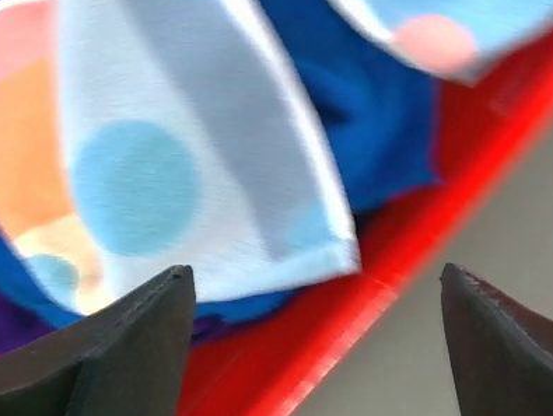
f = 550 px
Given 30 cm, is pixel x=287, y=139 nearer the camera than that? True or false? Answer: True
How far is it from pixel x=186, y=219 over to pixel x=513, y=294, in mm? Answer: 194 mm
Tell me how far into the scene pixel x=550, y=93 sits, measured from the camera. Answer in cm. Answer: 21.0 cm
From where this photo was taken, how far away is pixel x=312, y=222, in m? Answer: 0.221 m
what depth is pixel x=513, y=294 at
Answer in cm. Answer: 29.6 cm
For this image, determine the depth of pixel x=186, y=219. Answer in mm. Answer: 202 mm
